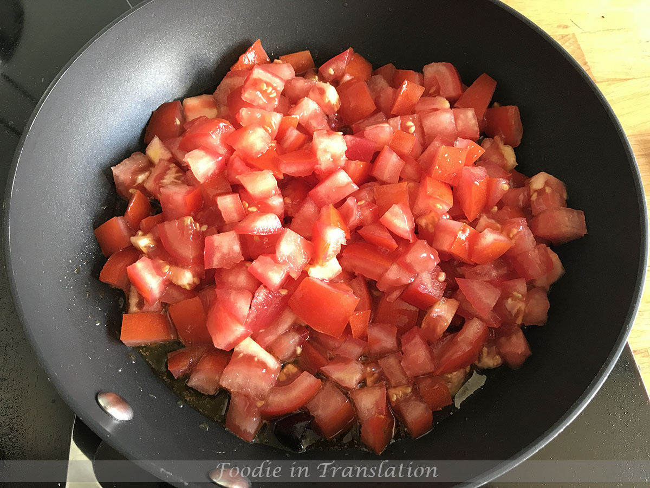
Euclidean distance the spot at (286,352) to the diced tomato located at (324,305) - 2.9 cm.
the spot at (325,61) or the spot at (286,352) in front - The spot at (286,352).
depth of the diced tomato located at (324,305) - 28.0 cm.
